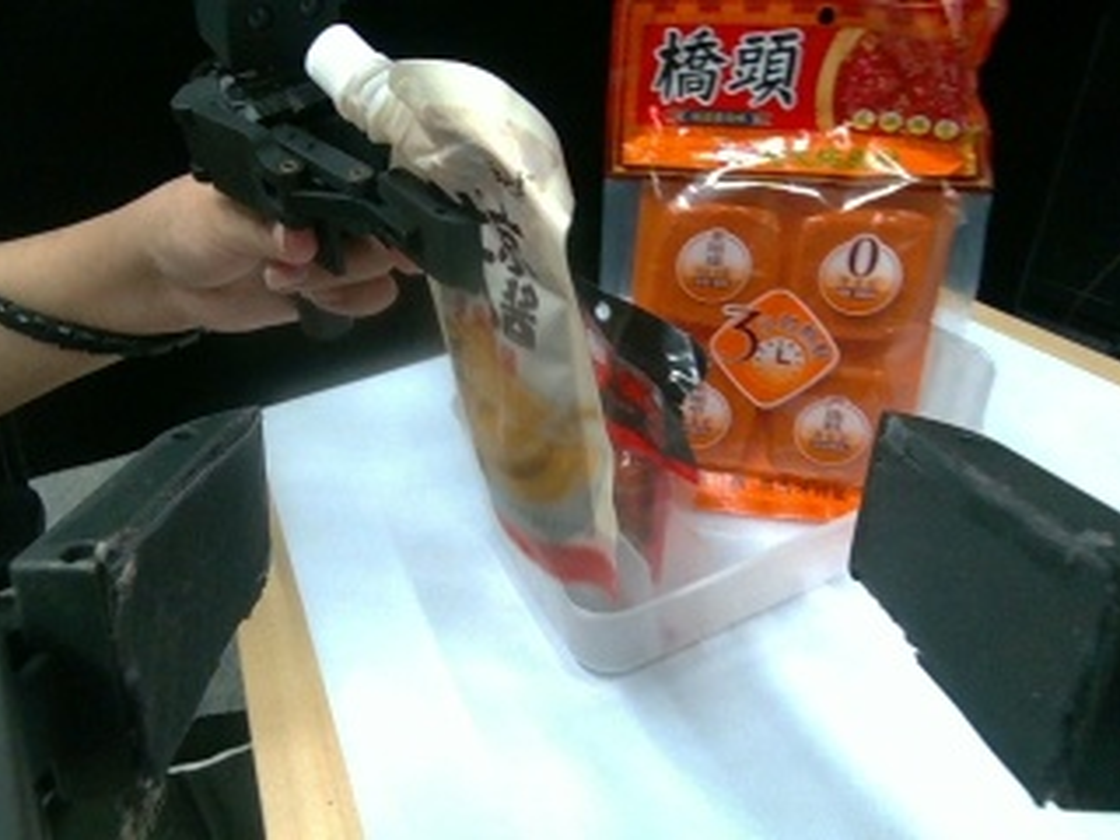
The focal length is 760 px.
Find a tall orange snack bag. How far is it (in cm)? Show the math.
Position in the image: (799, 120)
Opposite edges: (633, 250), (959, 261)
Apparent span = √((959 − 633)² + (261 − 250)²) = 326 px
Real span ≈ 15.2 cm
Depth = focal length × real span ÷ apparent span = 760 × 15.2 ÷ 326 = 35.4 cm
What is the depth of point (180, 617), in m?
0.074
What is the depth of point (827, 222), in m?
0.359
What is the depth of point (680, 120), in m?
0.374
